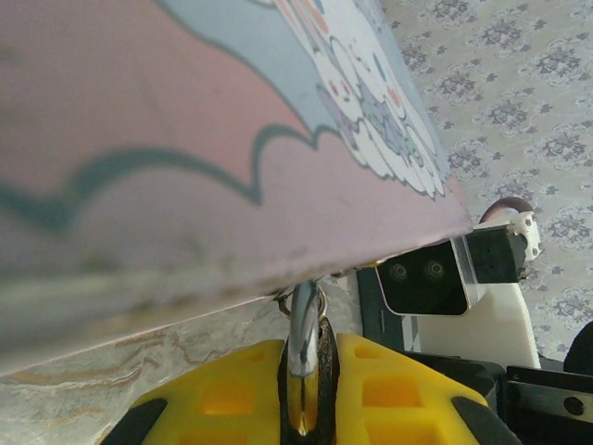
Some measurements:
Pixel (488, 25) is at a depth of 53cm.
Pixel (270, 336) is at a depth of 22cm.
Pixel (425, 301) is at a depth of 16cm.
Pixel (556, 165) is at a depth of 51cm.
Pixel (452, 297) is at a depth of 15cm.
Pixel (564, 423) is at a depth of 13cm.
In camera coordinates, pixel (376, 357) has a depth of 8cm.
